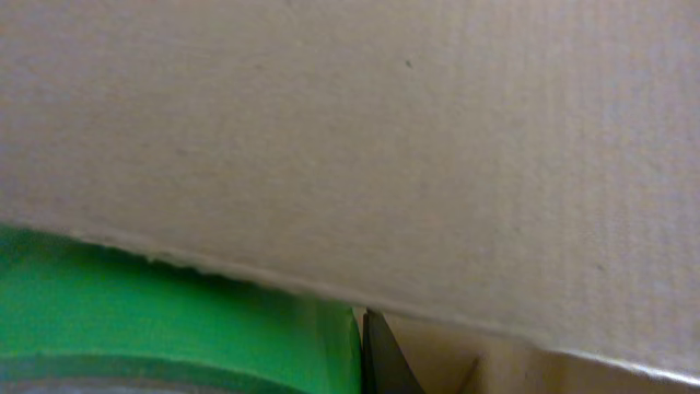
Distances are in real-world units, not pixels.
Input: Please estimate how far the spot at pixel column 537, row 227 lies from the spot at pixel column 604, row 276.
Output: 1.3 centimetres
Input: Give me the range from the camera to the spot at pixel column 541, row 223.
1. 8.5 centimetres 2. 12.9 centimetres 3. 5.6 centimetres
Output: 3.
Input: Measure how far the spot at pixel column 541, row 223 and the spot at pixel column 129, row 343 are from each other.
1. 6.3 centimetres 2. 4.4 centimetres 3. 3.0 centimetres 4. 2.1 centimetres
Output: 1.
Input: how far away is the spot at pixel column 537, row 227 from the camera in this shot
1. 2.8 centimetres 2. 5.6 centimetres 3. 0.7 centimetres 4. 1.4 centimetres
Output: 2.
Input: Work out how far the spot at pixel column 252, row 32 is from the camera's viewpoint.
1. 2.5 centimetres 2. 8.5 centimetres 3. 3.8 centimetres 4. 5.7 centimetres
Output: 4.
